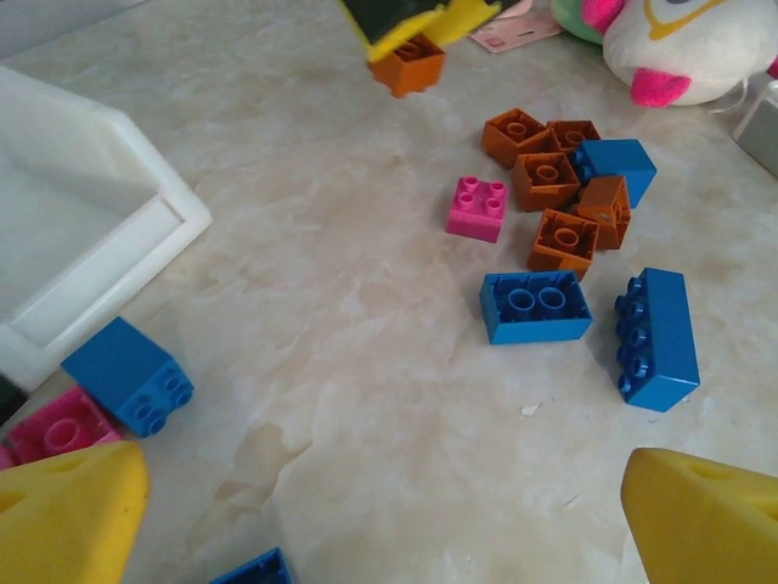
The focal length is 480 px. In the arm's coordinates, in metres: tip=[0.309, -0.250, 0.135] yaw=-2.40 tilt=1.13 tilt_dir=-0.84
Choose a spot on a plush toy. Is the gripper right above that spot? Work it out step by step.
Plush toy: at (681, 43)
Spot straight below the gripper: (373, 572)
Offset right in the image ≈ 0.208 m
Offset up in the image ≈ 0.316 m
Image right, in the arm's axes = (cos(yaw), sin(yaw)) = (cos(-2.40), sin(-2.40)) = (-0.737, -0.675)
Image up, in the arm's axes = (-sin(yaw), cos(yaw)) = (0.675, -0.737)
Move = offset right × image right + offset up × image up = 0.208 × (-0.737, -0.675) + 0.316 × (0.675, -0.737) = (0.060, -0.373) m
Goal = tip + move = (0.309, -0.250) + (0.060, -0.373) = (0.369, -0.623) m
Distance to move = √(0.060² + (-0.373)²) = 0.378 m
Lined up (within 0.02 m)? 0.378 ≥ 0.02, so no
